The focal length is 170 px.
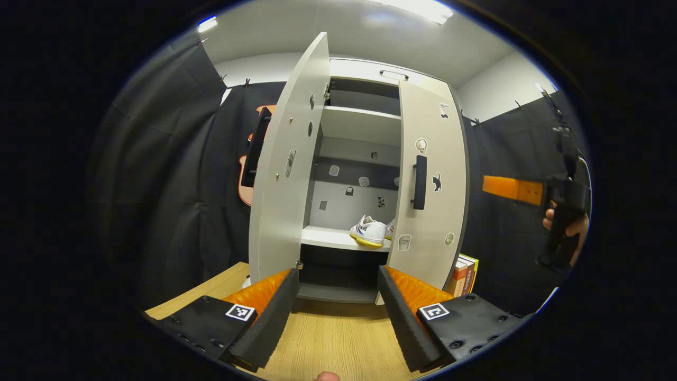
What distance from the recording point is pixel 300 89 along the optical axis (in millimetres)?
240

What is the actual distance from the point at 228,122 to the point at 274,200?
3.182ft

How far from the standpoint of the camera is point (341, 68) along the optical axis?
18.78 inches

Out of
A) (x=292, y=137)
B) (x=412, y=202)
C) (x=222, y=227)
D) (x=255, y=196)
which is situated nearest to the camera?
(x=255, y=196)

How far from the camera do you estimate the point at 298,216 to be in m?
0.39

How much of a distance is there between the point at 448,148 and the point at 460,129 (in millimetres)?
129

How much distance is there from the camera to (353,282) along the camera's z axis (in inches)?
23.29

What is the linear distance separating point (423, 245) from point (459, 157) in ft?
1.11

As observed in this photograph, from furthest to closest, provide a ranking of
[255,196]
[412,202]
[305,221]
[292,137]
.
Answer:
[305,221] > [412,202] > [292,137] > [255,196]

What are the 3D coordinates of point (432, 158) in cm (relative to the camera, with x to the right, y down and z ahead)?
(27.8, -11.6, 43.1)

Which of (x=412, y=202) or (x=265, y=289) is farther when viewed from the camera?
(x=412, y=202)

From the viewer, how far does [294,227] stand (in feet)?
1.20

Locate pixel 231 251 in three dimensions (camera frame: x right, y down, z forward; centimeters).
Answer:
(-68.0, 42.1, 87.7)

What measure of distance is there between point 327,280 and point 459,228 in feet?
1.74

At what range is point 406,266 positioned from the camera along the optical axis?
1.404 feet

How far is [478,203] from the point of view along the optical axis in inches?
38.84

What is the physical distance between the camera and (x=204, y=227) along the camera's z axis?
2.383 ft

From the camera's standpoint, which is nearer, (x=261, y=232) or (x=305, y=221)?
(x=261, y=232)

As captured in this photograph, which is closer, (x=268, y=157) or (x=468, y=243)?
(x=268, y=157)

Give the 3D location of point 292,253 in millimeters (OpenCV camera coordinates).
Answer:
(-107, 164, 371)

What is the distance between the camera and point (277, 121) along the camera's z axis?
200 millimetres

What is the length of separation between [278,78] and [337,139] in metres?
0.84

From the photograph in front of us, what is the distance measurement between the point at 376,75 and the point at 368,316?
3.385 ft
